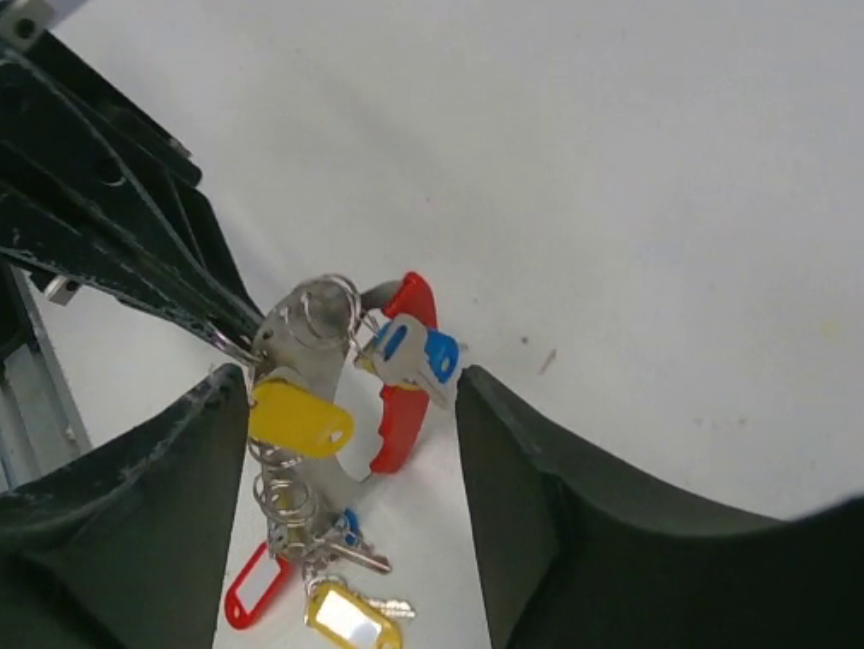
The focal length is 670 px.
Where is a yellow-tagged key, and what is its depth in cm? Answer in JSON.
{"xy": [339, 612], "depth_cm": 30.5}
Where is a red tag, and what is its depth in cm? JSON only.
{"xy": [266, 572], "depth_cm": 32.7}
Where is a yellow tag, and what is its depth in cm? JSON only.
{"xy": [293, 418], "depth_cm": 22.5}
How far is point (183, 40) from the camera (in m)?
0.584
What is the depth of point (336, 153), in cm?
44.8
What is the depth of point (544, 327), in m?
0.336
